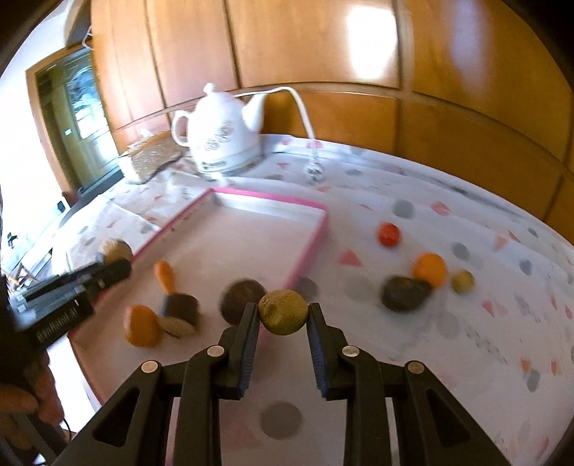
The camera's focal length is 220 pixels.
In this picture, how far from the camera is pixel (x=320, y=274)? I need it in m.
0.219 m
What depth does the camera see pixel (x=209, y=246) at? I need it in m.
0.264 m
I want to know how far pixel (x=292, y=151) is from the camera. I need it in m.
0.441 m
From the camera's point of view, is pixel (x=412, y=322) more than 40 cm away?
No
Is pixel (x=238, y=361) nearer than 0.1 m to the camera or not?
Yes
